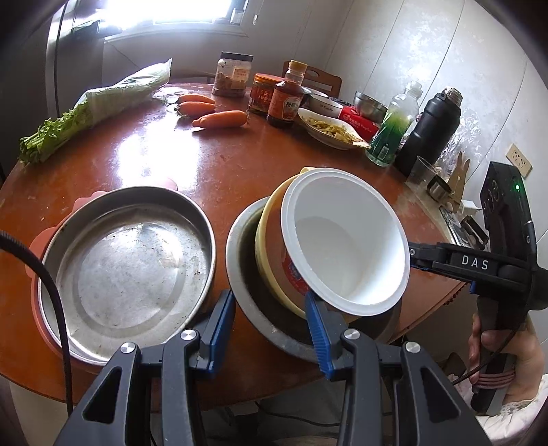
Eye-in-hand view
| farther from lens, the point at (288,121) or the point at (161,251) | the point at (288,121) |
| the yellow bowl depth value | 12.8cm |
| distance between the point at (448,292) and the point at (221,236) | 34.0cm |
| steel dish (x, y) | (247,295) |
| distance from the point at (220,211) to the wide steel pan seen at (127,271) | 11.1cm |
